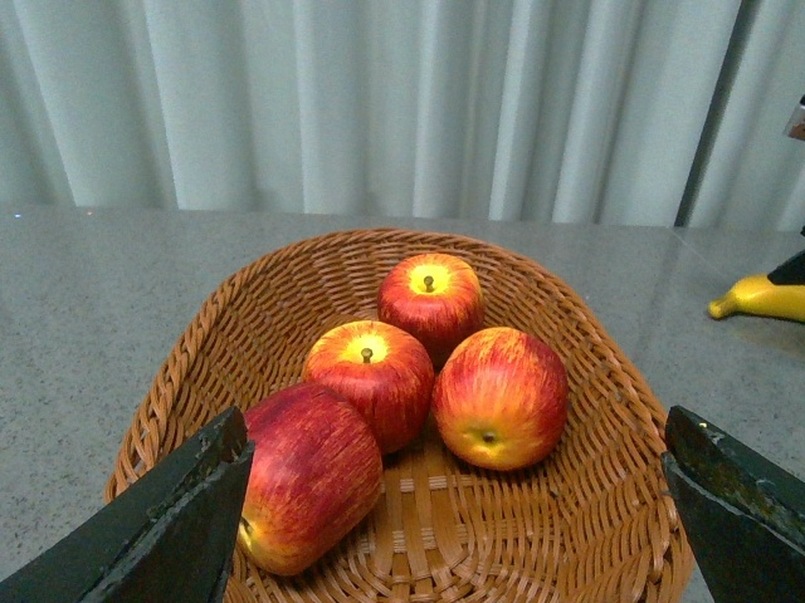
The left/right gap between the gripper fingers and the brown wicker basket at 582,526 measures 7 centimeters right.
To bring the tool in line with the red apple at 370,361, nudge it left.
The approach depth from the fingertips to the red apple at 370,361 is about 13 centimeters.
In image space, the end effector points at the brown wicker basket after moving down.
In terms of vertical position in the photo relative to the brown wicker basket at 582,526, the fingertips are further up.
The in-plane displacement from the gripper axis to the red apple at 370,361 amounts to 2 centimeters left and 8 centimeters down.
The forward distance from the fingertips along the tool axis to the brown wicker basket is 7 centimeters.
